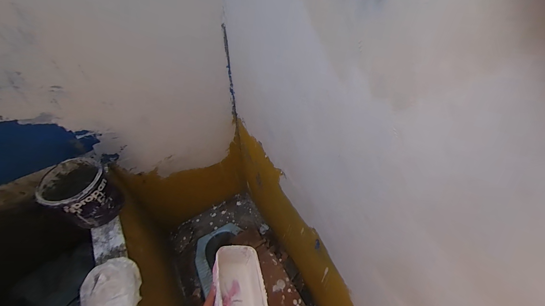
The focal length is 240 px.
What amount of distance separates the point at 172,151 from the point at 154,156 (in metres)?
0.085

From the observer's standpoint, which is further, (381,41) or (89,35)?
(89,35)

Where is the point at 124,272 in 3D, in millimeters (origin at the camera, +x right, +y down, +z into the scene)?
(-435, 352, 695)

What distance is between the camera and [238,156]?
4.767 ft

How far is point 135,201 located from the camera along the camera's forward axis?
1.215m

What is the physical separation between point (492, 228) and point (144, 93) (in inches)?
46.45

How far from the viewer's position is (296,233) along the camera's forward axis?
135.4 centimetres

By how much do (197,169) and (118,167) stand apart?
1.340 feet

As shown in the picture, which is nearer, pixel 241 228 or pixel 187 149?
pixel 187 149

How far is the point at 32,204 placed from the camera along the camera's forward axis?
3.057ft

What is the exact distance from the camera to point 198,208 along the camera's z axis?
61.56 inches

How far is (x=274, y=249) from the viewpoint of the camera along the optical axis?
1465 mm

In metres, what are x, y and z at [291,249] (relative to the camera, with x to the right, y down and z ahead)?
(0.109, 0.569, 1.392)

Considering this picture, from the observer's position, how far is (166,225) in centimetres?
144.8

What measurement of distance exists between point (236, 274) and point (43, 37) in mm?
879

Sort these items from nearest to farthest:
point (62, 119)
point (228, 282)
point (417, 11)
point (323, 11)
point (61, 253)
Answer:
1. point (417, 11)
2. point (323, 11)
3. point (228, 282)
4. point (62, 119)
5. point (61, 253)

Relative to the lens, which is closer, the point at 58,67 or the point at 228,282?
the point at 228,282

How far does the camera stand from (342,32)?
1.517 feet

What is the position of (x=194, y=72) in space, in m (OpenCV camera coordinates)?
(-0.401, -0.413, 1.211)

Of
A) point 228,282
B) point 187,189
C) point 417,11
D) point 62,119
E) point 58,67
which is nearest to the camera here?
point 417,11

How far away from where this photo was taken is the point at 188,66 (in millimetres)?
1188

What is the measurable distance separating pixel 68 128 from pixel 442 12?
1.101 m

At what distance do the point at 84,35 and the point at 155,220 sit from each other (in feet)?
3.171
